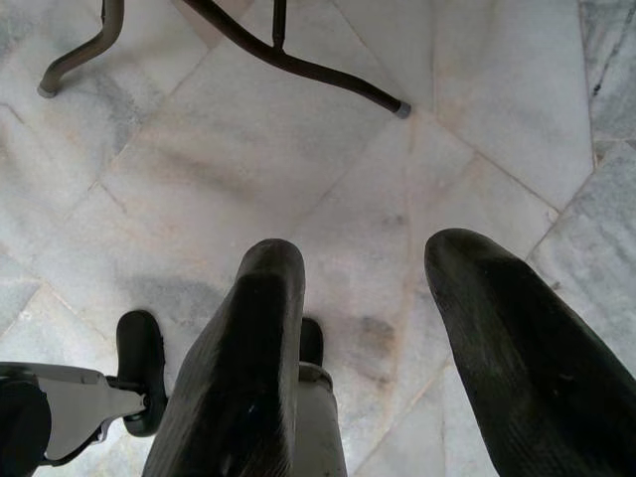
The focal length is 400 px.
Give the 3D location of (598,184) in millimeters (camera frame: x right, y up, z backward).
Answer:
(467, 89, -672)

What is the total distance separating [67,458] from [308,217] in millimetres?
442

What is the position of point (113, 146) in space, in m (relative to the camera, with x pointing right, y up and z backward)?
(-0.364, 0.159, -0.696)

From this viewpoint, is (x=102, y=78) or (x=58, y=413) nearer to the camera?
(x=58, y=413)

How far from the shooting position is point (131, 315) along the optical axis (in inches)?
26.00

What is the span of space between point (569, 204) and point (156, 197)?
0.702 m

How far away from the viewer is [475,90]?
2.244 ft

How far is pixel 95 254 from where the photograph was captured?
2.242ft

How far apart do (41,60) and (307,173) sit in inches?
20.77

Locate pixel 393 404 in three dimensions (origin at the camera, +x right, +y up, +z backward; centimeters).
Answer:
(11.6, -27.1, -64.7)

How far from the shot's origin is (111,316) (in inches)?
26.54

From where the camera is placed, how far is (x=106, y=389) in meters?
0.492

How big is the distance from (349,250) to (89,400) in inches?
16.20

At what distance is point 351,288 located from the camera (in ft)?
2.176

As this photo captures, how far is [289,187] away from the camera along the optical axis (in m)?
0.679

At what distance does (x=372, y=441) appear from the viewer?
64.5 centimetres

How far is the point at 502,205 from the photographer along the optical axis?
670 mm

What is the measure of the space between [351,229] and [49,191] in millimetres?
534

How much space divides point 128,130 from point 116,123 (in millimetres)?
26

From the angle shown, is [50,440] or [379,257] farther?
[379,257]

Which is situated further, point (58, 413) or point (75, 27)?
point (75, 27)
